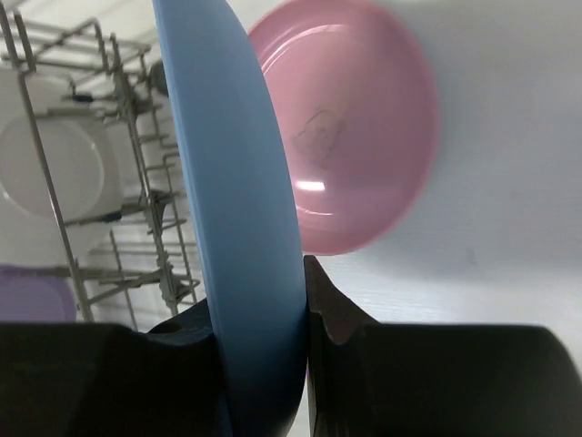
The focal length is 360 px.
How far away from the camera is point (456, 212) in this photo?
0.267 metres

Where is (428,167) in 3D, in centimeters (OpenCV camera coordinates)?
(9.6, -3.6, 26.5)

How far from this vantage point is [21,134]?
30.1cm

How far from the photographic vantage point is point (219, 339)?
0.063 m

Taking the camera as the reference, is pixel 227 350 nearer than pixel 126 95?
Yes

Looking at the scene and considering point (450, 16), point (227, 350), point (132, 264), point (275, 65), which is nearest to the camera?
point (227, 350)

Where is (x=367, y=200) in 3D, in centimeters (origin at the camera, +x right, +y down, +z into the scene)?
(5.6, -1.2, 29.1)

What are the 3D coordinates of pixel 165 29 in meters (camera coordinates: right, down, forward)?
(-0.025, -0.035, 0.067)

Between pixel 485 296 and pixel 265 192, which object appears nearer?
pixel 265 192

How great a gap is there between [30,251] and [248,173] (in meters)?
0.317

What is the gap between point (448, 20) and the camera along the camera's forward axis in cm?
24.3

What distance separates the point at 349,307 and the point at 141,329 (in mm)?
511

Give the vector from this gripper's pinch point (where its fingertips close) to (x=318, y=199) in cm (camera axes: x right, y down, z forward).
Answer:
(2.3, -3.3, 16.1)

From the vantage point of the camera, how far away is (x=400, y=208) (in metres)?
0.274

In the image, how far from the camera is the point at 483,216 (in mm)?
259

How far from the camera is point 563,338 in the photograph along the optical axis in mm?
249

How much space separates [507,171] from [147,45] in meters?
0.381

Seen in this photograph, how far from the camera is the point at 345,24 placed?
269mm

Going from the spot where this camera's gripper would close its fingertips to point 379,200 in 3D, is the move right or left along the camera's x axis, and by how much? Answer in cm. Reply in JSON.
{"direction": "right", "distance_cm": 7.0}

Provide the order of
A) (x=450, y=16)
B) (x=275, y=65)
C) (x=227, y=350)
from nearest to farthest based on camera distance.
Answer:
1. (x=227, y=350)
2. (x=450, y=16)
3. (x=275, y=65)

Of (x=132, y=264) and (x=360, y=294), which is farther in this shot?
(x=132, y=264)

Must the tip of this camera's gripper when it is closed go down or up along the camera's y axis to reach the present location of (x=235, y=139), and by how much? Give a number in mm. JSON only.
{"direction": "up", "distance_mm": 35}

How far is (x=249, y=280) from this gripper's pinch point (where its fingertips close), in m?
0.075

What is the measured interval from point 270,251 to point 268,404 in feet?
0.114

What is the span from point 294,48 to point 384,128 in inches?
3.92

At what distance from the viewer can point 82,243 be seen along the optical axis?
355 mm
